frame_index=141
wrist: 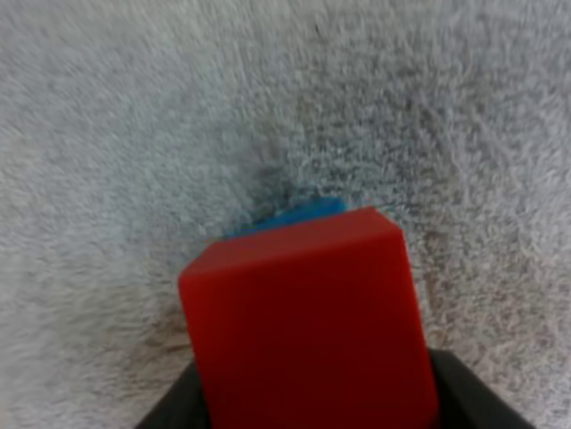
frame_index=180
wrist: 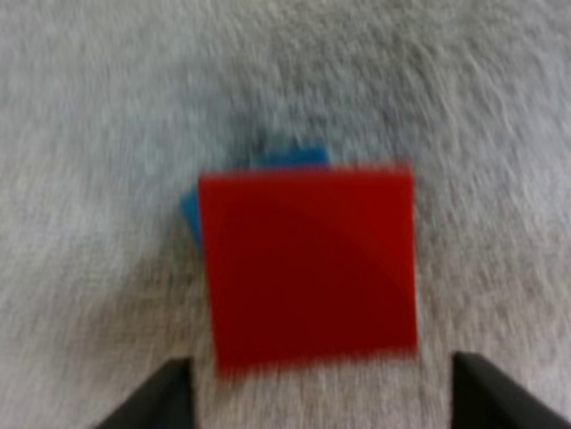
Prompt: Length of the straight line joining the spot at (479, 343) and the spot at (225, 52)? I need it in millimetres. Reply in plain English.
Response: About 111mm.

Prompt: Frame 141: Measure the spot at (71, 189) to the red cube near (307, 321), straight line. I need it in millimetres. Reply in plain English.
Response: Approximately 89mm.

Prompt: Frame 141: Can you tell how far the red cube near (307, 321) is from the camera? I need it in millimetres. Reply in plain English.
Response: 86mm, roughly.

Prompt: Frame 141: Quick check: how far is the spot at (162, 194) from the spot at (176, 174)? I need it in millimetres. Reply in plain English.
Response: Estimated: 7mm.

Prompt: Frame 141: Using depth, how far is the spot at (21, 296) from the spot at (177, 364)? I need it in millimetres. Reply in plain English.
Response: Looks like 46mm.

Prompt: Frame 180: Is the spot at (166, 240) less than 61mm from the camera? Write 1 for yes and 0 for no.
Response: 0

